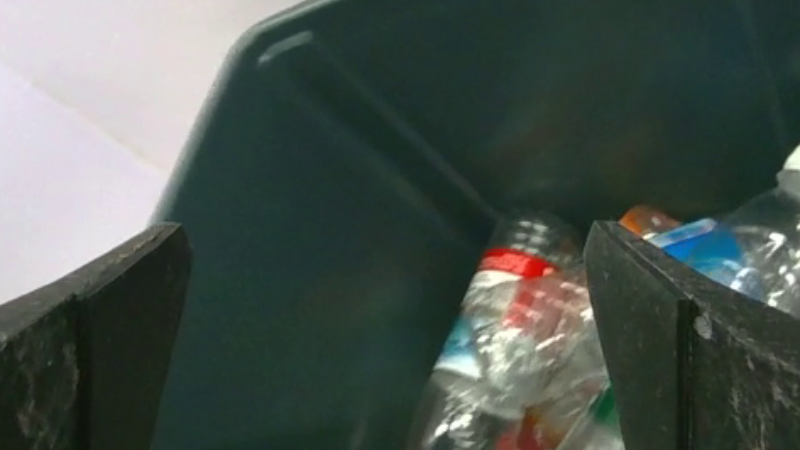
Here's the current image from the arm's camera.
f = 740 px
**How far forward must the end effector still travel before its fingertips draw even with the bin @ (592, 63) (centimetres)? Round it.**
20

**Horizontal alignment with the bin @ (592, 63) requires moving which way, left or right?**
right

